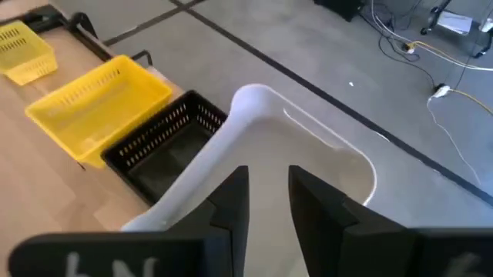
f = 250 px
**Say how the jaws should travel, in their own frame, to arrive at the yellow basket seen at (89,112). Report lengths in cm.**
Left by 25.6 centimeters, then down by 4.4 centimeters, then forward by 28.4 centimeters

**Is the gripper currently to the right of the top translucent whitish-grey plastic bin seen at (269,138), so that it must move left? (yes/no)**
No

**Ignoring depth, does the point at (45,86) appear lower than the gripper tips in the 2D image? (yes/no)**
No

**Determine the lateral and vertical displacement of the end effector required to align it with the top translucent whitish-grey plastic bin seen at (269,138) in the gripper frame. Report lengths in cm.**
Right by 1.8 centimeters, then down by 4.8 centimeters

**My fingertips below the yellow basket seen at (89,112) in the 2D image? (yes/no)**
Yes

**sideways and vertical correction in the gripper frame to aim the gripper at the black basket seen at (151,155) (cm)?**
Left by 15.1 centimeters, then down by 9.9 centimeters

